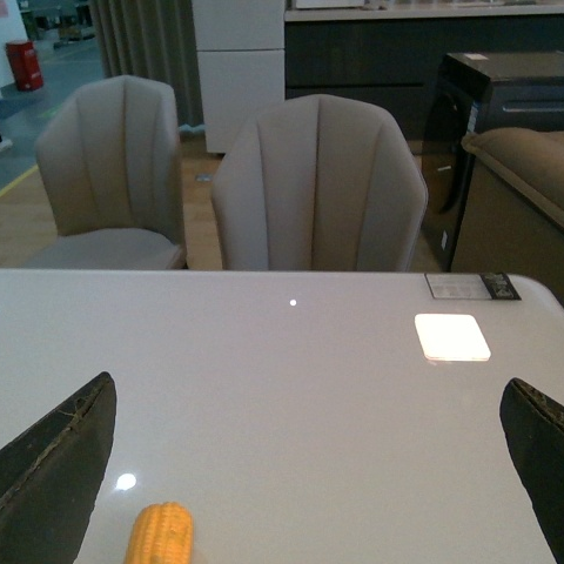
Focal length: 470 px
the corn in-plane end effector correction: left by 9.1 cm, down by 27.4 cm
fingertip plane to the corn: 14.3 cm
